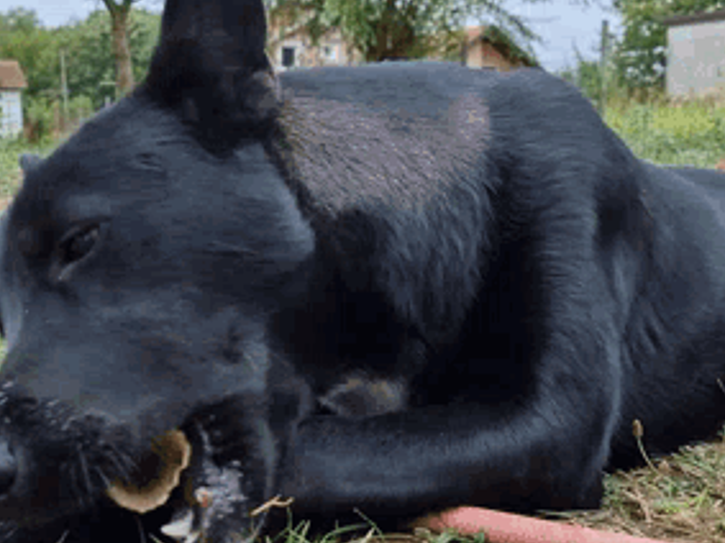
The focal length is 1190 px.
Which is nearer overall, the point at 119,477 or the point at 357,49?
the point at 119,477

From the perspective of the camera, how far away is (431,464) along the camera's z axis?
2.25 metres

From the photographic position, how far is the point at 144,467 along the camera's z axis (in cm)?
205

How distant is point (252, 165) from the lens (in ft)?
7.57

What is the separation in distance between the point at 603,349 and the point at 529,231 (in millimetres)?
295

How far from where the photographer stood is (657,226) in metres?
2.95

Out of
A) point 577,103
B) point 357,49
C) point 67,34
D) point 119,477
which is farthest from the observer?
point 67,34

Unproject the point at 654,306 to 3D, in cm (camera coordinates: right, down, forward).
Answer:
(71, 9, 290)

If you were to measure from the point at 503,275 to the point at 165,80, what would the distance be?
0.80 meters

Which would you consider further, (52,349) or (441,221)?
(441,221)

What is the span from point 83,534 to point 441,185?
1.02m

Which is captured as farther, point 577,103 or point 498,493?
point 577,103

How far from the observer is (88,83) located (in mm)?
67869

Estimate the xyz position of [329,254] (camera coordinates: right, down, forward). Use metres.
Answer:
(-0.07, -0.03, 2.34)

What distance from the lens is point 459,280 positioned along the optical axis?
2.51 meters

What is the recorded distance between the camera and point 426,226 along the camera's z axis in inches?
96.9

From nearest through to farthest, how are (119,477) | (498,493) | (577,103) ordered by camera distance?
1. (119,477)
2. (498,493)
3. (577,103)

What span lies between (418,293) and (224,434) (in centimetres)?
57

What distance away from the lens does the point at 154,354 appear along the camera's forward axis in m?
2.02

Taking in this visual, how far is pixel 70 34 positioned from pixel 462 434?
249 feet

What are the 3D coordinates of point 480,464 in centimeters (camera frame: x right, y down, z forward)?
(23, 37, 227)

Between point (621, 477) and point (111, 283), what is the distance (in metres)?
1.33

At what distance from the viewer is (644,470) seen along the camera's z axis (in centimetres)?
284
